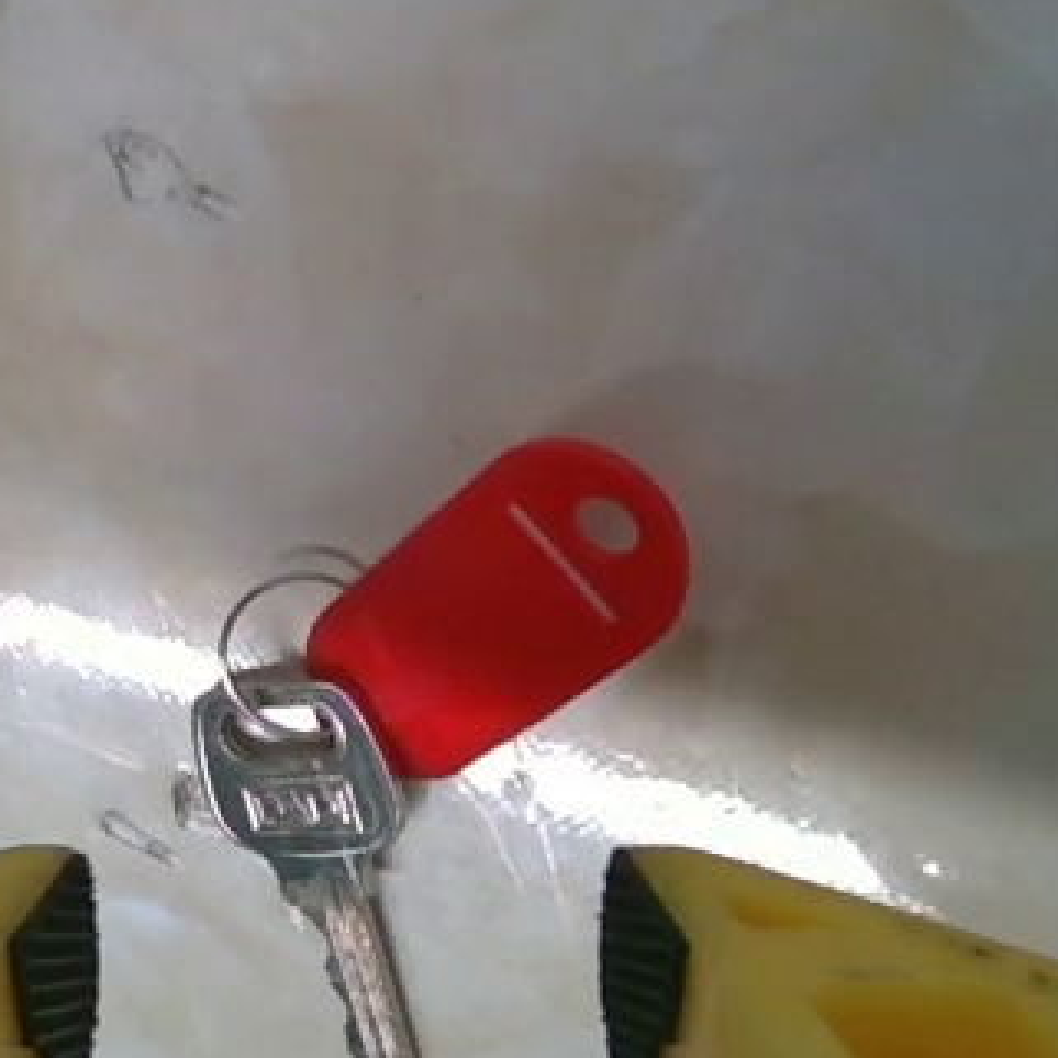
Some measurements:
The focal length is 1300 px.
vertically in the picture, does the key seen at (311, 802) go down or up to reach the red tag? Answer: Up
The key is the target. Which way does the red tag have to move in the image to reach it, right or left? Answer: Left
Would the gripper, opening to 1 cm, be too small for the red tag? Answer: Yep
